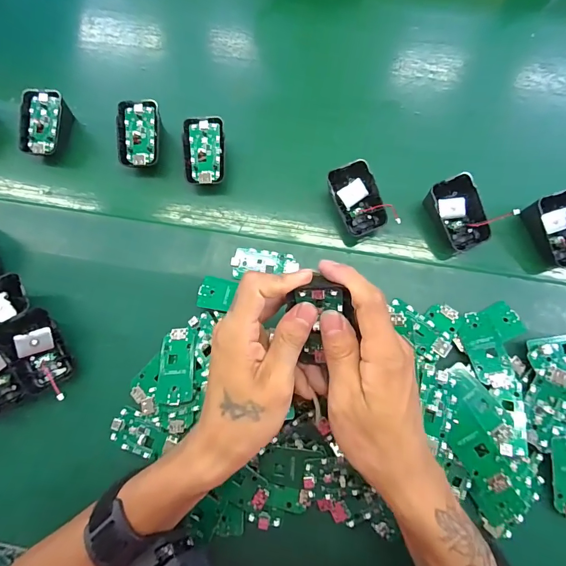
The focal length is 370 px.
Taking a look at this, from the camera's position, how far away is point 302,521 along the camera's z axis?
329 mm

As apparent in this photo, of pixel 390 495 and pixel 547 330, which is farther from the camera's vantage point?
pixel 547 330

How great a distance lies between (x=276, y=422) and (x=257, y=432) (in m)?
0.01

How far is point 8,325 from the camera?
1.083 feet

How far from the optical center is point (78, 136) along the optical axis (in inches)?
16.41

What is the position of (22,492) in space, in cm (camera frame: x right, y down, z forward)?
(-22.6, 17.9, 34.5)

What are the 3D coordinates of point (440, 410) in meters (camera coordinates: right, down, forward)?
(0.131, 0.103, 0.320)

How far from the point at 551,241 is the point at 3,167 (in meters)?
0.60

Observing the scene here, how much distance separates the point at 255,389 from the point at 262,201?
34.8cm

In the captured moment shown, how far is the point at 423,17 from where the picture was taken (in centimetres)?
47.0

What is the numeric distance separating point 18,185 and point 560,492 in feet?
1.95

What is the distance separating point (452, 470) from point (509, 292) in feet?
0.54

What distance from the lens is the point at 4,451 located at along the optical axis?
34.6 cm

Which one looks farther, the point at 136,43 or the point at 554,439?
the point at 136,43

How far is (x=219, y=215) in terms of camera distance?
388mm

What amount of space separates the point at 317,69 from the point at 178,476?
511 millimetres

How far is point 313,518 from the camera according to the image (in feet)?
1.07

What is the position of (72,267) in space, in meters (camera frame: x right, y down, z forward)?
(-0.212, -0.018, 0.377)

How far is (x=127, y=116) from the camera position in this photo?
38.0cm

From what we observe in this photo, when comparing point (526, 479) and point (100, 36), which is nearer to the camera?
point (526, 479)

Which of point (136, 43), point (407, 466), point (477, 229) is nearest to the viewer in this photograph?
point (407, 466)

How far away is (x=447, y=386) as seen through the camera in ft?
1.07

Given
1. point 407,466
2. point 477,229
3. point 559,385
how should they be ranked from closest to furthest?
point 407,466 → point 559,385 → point 477,229
